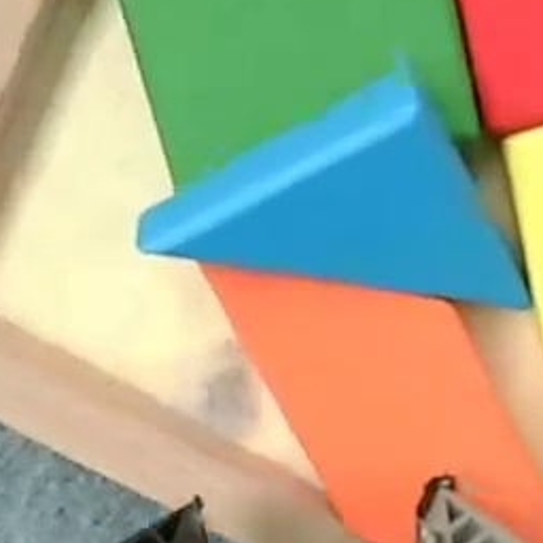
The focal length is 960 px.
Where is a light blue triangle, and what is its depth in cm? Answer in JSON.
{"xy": [359, 196], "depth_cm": 10.0}
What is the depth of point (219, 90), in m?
0.10
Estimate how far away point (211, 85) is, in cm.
10.4
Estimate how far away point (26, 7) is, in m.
0.10
